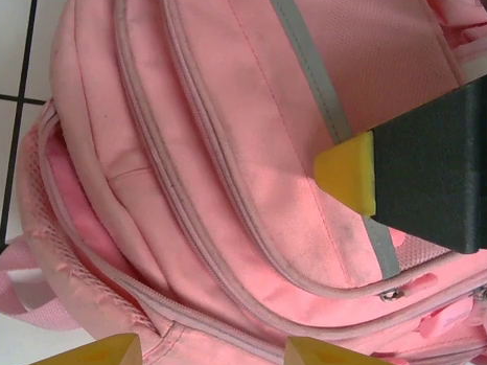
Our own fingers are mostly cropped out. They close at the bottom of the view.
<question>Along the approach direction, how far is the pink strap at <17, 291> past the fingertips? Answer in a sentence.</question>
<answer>Looking down the gripper's axis, the fingertips are behind the pink strap at <17, 291> by 11.4 cm.</answer>
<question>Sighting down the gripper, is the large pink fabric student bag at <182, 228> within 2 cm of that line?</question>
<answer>no</answer>
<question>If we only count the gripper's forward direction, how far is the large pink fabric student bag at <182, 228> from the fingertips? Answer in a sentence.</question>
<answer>Projected onto the approach axis, the distance from the fingertips to the large pink fabric student bag at <182, 228> comes to 11.1 cm.</answer>
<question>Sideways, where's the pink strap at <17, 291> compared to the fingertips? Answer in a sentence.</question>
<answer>The horizontal offset in the image from the tool tip to the pink strap at <17, 291> is 10.7 cm to the left.</answer>
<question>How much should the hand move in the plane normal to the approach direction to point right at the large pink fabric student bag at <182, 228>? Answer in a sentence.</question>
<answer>The alignment correction needed for the large pink fabric student bag at <182, 228> in the end effector's frame is 1.4 cm to the left and 3.0 cm down.</answer>
